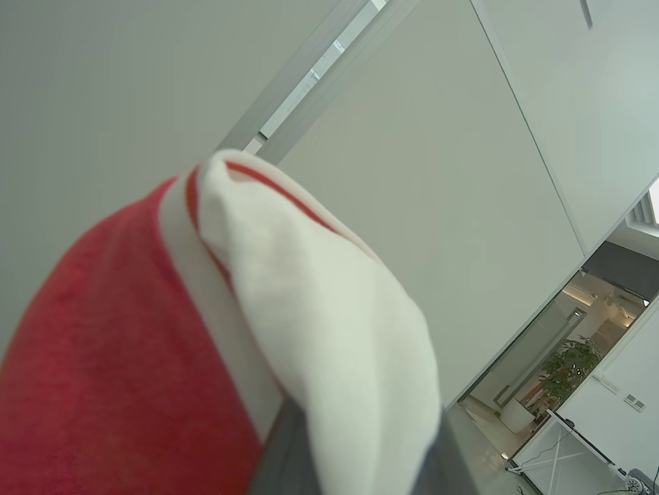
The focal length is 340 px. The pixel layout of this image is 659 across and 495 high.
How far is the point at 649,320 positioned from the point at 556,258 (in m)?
3.059

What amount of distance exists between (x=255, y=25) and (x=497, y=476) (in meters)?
3.753

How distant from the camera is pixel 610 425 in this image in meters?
2.718

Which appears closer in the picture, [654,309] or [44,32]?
[44,32]

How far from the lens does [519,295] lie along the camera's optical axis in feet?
3.307

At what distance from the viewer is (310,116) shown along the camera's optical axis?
570 millimetres

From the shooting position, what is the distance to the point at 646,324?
114.25 inches

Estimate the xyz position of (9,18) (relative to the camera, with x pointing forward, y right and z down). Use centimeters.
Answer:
(39.4, -38.1, -27.2)

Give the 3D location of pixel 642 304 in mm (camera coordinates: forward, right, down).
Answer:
(3177, 3193, 581)

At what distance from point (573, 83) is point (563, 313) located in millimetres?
4088

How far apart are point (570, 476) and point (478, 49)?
3722 mm

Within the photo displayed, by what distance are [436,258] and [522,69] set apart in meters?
0.442

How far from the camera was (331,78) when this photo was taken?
1.816 feet

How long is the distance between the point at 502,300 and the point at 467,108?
60.0 cm

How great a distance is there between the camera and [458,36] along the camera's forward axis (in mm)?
590

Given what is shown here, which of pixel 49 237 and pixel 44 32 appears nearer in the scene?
pixel 44 32

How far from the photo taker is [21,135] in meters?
0.449

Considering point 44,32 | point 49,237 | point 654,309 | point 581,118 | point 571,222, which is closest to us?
point 44,32

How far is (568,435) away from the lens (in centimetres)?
294.0

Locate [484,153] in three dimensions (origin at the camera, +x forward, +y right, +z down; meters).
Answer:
(0.723, 0.345, -0.207)

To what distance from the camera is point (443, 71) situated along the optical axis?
609mm

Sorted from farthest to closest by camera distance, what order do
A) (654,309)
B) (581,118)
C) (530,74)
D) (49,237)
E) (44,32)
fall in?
(654,309), (581,118), (530,74), (49,237), (44,32)

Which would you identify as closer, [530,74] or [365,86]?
[365,86]
